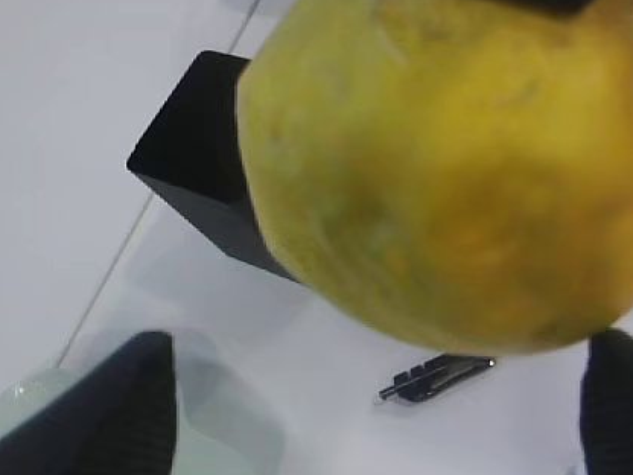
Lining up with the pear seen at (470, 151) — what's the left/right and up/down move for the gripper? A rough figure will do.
1 cm to the right, then 5 cm up
